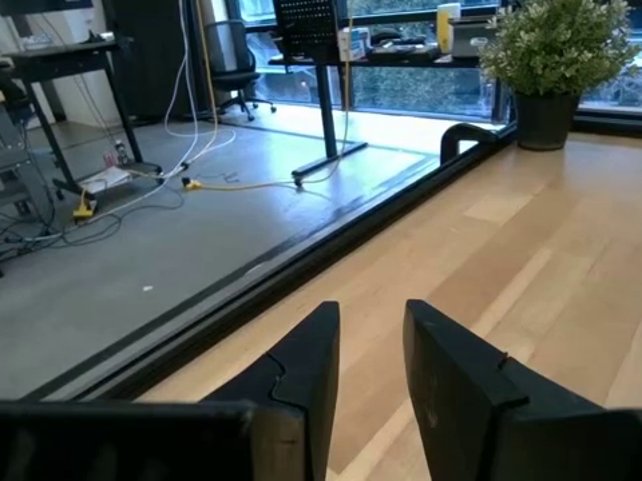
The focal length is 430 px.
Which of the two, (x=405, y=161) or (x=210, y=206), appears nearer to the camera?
(x=210, y=206)

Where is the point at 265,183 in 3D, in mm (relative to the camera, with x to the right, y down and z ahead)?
(-349, -360, 2764)

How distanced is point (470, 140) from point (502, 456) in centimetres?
63.8

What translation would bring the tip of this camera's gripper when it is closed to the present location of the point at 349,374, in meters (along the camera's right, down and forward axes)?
(0.005, 0.067, 0.171)

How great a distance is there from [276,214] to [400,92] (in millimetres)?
1692

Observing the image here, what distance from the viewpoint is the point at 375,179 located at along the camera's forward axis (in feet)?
8.71

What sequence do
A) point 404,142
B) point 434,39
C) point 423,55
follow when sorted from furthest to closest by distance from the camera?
point 404,142 → point 434,39 → point 423,55

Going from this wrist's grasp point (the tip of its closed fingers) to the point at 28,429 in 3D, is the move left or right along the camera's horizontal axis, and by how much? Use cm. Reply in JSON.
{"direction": "left", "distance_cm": 3.7}

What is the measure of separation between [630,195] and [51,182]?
10.825 feet

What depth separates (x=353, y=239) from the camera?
1.390 feet

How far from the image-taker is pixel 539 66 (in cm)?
51.7

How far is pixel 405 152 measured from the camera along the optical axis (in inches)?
119.39

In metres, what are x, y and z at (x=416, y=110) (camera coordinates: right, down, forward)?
(0.753, -1.025, 3.386)

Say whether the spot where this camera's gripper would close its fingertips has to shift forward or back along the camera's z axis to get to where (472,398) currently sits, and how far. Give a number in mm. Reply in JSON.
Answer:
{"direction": "back", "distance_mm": 46}

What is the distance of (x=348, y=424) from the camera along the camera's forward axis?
0.805 feet

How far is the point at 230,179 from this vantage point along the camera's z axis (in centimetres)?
289.0

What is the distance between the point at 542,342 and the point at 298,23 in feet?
7.83

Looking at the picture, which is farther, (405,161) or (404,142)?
(404,142)

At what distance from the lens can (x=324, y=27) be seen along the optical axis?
225.0 centimetres

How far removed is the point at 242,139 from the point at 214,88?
68.4cm

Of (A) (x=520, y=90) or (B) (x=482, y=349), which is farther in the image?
(A) (x=520, y=90)

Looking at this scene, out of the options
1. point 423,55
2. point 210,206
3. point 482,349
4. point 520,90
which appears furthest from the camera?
point 210,206

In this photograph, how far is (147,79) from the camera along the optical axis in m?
3.82

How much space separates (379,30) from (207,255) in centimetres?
165.4

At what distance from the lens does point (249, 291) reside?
1.153ft

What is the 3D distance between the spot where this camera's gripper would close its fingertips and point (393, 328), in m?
0.21

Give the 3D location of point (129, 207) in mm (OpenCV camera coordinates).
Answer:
(-1188, -203, 2715)
